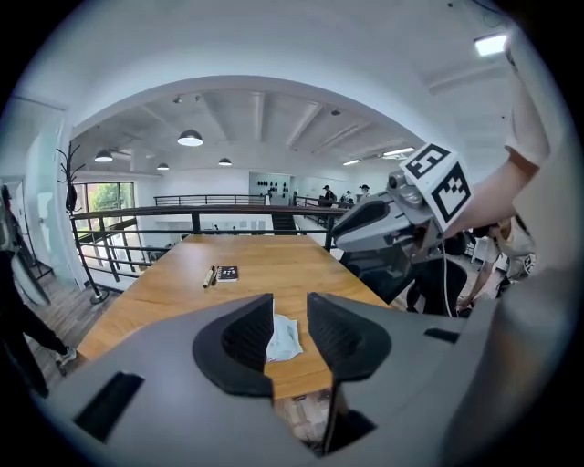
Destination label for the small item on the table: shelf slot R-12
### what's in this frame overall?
A fisheye gripper view of a wooden table by a railing in a bright upper-level room, with a second marker-tagged gripper on the right and people around.

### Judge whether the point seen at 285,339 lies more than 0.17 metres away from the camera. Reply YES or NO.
YES

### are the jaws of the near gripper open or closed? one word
Open

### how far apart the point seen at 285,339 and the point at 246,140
6.28 metres

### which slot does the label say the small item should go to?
It should go to shelf slot R-12.

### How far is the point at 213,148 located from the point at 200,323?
6.43 metres

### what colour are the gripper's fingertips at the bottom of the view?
The fingertips are black.

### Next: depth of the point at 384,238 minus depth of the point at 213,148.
-4.50 metres

